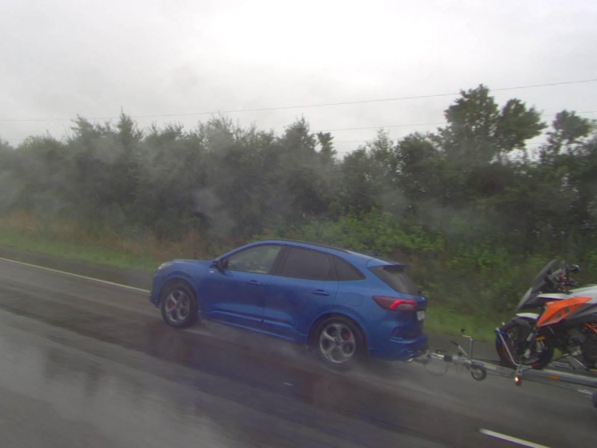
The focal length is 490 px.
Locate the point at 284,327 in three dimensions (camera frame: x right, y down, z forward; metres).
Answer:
(-0.21, 1.40, 6.93)

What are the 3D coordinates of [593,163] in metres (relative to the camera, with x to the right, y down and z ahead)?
(9.41, -1.86, 17.15)

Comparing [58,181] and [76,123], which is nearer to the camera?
[76,123]

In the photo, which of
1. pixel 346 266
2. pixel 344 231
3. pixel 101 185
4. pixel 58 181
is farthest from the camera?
pixel 58 181

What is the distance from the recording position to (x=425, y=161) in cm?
1972

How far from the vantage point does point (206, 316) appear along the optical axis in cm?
752

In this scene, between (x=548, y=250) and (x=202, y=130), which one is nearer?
(x=548, y=250)

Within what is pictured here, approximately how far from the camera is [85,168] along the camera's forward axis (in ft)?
85.9

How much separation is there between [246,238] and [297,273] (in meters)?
14.1

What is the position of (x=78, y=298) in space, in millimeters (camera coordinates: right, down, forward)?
(-4293, 1386, 9200)

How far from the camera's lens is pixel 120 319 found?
25.3 feet

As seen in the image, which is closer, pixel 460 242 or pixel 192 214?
pixel 460 242

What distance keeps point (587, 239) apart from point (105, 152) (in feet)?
69.1

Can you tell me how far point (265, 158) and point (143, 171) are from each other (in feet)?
19.2

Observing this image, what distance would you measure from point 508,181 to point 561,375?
1341 centimetres

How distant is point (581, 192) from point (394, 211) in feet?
22.2

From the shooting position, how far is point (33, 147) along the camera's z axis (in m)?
28.5

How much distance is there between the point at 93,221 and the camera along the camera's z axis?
23.8 metres

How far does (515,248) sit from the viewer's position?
17.8 m

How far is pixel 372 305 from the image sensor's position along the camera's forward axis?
6459 millimetres

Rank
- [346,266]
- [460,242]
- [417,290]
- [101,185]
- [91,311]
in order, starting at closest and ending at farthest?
[417,290] < [346,266] < [91,311] < [460,242] < [101,185]

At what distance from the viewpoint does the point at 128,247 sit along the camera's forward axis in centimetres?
2182

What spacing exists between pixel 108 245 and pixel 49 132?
429 inches
